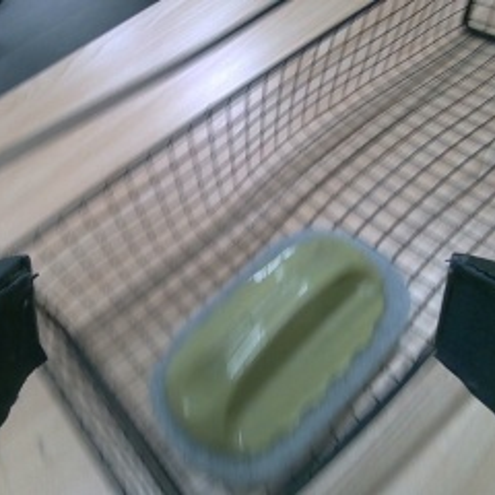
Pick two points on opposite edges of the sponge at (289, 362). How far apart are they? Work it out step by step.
Real size ≈ 7.4 cm
Endpoints: (213, 299), (343, 407)
Size in pixels = √((343 - 213)² + (407 - 299)²) = 169 px
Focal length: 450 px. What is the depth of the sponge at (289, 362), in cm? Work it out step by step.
Depth = focal length · real size / size in pixels = 450 · 7.4 / 169 = 19.7 cm
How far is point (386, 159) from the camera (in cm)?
28.1
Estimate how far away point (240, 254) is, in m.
0.265
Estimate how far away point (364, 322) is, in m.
0.200
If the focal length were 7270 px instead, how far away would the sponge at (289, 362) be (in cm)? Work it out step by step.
Depth = focal length · real size / size in pixels = 7270 · 7.4 / 169 = 318.3 cm
